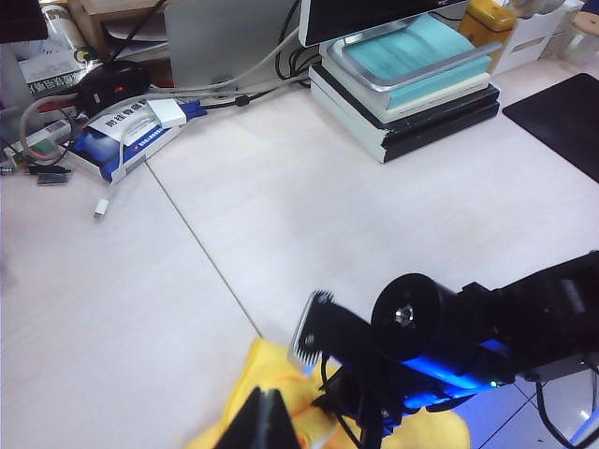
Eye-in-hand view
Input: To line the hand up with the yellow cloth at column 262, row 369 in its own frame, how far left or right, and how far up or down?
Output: Left by 41 mm, down by 272 mm.
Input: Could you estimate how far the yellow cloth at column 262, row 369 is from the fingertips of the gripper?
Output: Approximately 375 mm.
